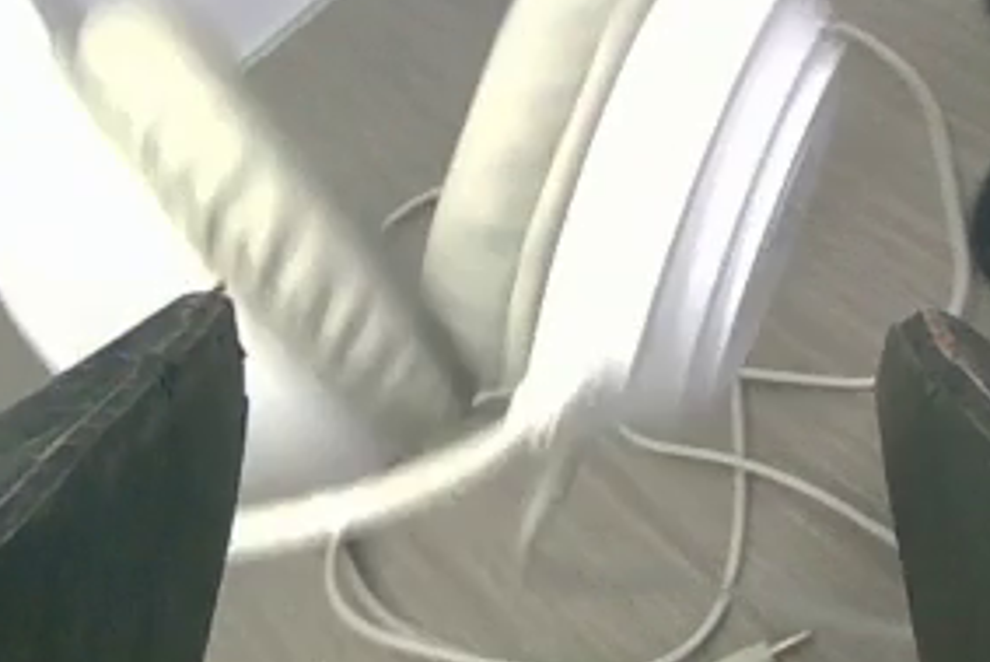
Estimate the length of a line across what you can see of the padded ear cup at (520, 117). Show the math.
Real size ~ 2.2 cm
Edge pixels: (474, 99), (587, 145)
Size in the image = sqrt((587 - 474)**2 + (145 - 99)**2) = 122 px
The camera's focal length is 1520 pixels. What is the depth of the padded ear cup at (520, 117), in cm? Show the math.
Depth = focal length * real size / size in the image = 1520 * 2.2 / 122 = 27.4 cm
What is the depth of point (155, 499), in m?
0.12
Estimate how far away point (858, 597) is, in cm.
48.2
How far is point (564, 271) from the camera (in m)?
0.26
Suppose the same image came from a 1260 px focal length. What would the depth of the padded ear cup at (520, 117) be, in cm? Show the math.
Depth = focal length * real size / size in the image = 1260 * 2.2 / 122 = 22.7 cm
